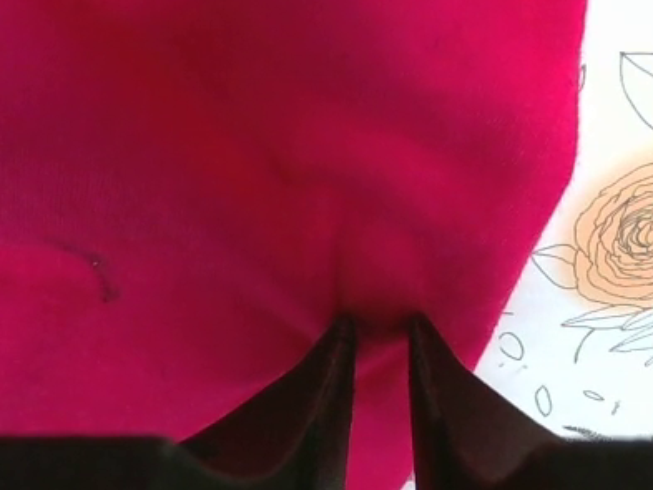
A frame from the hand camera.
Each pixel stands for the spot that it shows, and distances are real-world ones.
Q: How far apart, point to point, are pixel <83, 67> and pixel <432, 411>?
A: 8.8 cm
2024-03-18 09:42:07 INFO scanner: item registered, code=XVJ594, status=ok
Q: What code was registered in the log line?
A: XVJ594
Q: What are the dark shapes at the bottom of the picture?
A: The gripper's fingers
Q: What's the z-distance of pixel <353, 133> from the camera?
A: 12.7 cm
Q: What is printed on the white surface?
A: It has line-drawn leaves and a rose-like flower with an orange tint.
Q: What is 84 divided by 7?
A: 12
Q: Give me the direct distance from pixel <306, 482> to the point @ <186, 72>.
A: 8.6 cm
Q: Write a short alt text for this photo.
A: Dark gripper fingers reach over a piece of bright pinkish-red fabric lying on a floral-print surface.
